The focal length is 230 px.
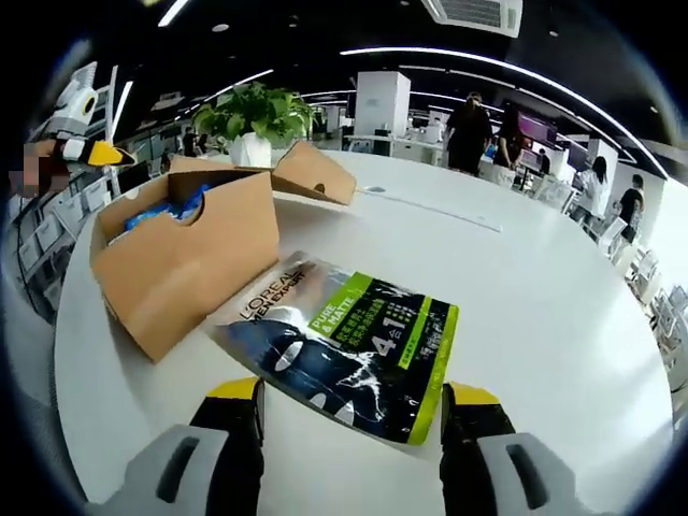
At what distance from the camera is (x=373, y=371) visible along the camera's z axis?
128 millimetres

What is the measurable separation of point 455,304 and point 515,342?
0.063 meters

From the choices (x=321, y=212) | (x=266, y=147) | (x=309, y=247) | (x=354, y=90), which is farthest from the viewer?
(x=354, y=90)

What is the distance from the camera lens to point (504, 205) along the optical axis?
473mm

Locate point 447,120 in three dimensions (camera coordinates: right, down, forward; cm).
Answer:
(117.7, -194.0, 215.4)

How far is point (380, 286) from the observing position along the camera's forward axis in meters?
0.191

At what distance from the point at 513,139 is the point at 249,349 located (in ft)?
9.549

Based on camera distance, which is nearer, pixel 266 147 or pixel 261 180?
pixel 261 180

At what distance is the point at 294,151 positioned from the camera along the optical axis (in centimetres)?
16.5

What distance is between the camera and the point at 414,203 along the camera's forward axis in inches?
14.91

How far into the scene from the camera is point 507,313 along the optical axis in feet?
0.561

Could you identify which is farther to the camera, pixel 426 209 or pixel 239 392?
pixel 426 209

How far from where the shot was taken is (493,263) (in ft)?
0.778

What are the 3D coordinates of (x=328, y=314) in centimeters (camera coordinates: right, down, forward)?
(-1.8, 2.7, 16.3)

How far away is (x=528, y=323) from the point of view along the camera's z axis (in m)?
0.160

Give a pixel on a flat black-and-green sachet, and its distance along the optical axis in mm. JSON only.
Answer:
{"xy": [349, 348], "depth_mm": 140}

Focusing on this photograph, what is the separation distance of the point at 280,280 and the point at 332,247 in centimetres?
7.5

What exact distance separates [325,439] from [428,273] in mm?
171
